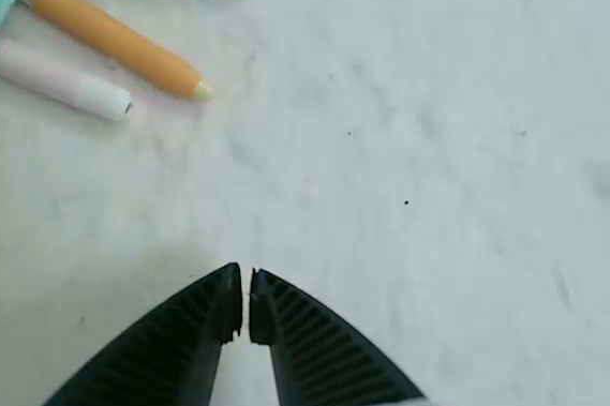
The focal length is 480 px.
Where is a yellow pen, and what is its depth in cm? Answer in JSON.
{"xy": [118, 39], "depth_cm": 16.2}
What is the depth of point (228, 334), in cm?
12.4
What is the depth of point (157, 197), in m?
0.16
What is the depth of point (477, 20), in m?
0.18
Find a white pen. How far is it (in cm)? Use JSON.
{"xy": [58, 81], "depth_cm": 16.0}
